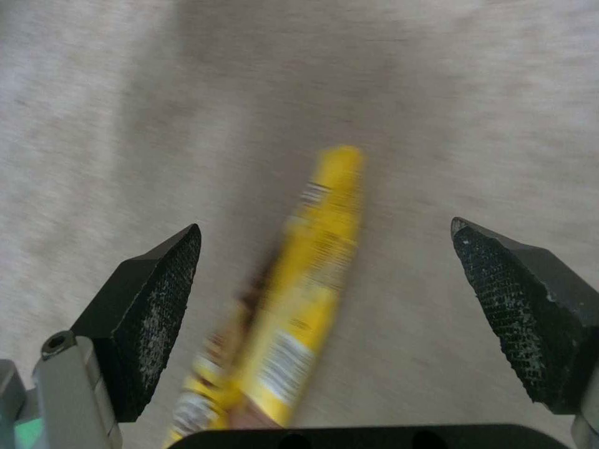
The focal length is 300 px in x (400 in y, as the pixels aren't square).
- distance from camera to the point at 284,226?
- The depth is 23.4 centimetres.
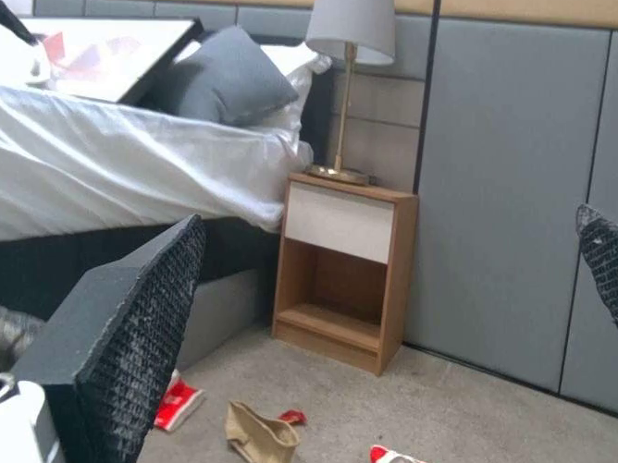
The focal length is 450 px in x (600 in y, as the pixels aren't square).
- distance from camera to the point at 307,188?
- The depth is 143.8 centimetres.
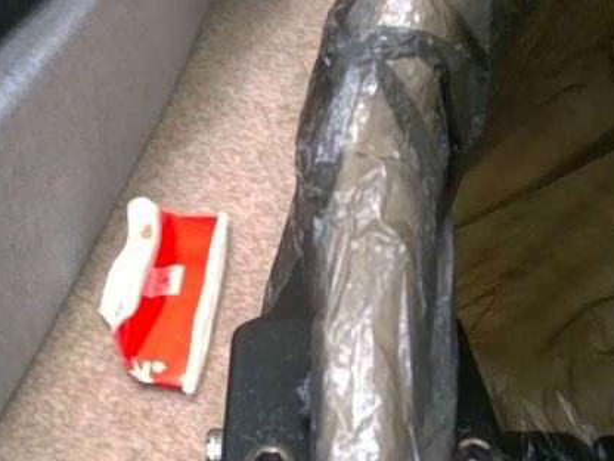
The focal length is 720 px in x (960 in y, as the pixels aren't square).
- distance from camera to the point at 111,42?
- The depth is 66.9 centimetres.
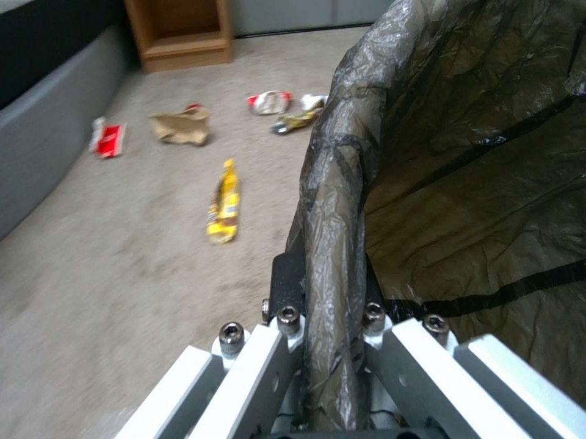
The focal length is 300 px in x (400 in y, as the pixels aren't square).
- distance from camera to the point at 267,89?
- The depth is 115.7 centimetres.
